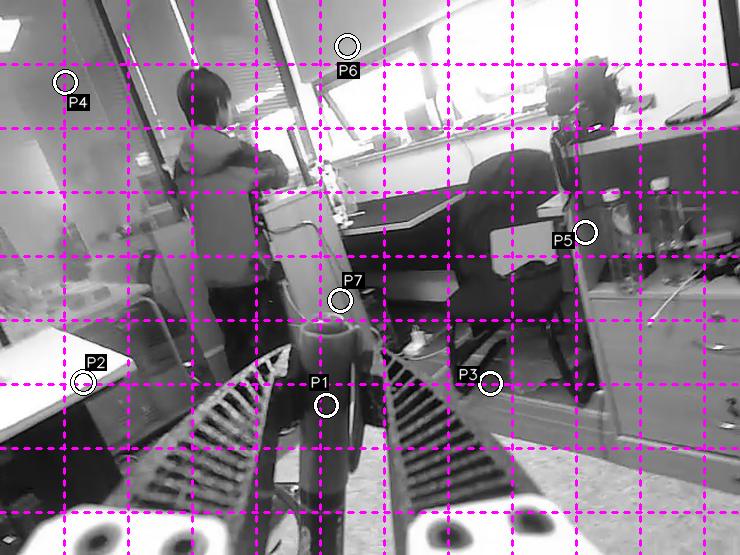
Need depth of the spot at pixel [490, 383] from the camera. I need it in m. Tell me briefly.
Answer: That's 1.93 meters.
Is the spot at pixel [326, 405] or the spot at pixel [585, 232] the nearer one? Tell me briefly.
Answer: The spot at pixel [326, 405], by the look of it.
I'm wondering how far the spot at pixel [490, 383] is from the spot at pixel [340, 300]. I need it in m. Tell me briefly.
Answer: Looks like 0.66 meters.
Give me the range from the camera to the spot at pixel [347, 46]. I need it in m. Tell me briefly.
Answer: Roughly 2.56 meters from the viewpoint.
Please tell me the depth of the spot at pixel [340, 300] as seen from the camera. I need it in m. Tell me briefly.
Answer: Roughly 2.09 meters from the viewpoint.
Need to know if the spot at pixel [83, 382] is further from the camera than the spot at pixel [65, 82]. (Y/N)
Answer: N
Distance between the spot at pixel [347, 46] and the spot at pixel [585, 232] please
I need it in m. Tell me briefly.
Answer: It comes to 1.83 meters.
